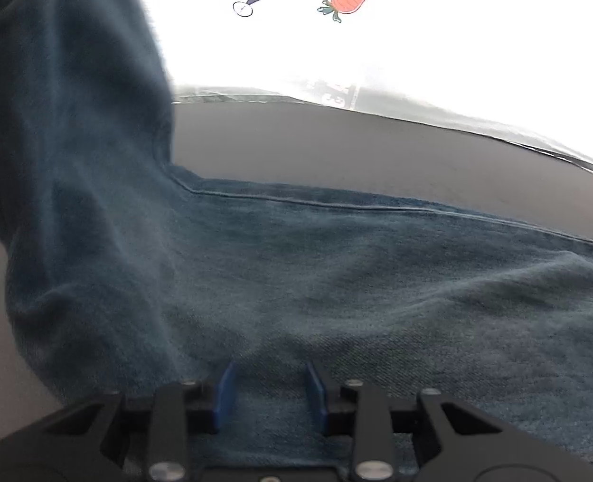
Check whether the distance from the camera to the spot at (389, 284) exceeds 110 mm. (yes/no)
=> Yes.
Distance from camera to the spot at (458, 183): does it exceed 800 mm? (yes/no)
=> No.
the depth at the spot at (524, 298)? Give it in mm.
=> 187
Between the spot at (197, 239) and the spot at (227, 28), which is further from where the shot was taken?
=> spot at (227, 28)
Distance between the spot at (324, 109) and the spot at (389, 284) please
Give it in mm.
=> 326
dist the spot at (524, 298) to the spot at (227, 28)? Give it in mm.
=> 453
